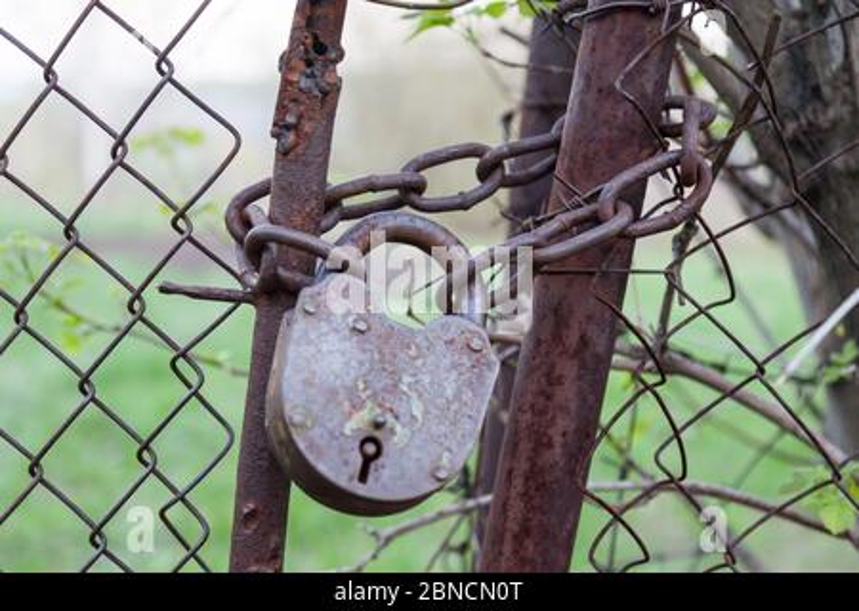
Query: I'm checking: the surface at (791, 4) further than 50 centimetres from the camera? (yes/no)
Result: Yes
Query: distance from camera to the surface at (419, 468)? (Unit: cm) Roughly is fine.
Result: Close to 67 centimetres.
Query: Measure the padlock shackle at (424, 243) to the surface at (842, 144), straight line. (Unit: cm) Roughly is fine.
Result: Around 28 centimetres, point to point.
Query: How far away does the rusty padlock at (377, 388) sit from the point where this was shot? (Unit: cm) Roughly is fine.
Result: Roughly 68 centimetres from the viewpoint.
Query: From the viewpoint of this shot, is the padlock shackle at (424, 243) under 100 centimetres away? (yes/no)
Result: Yes
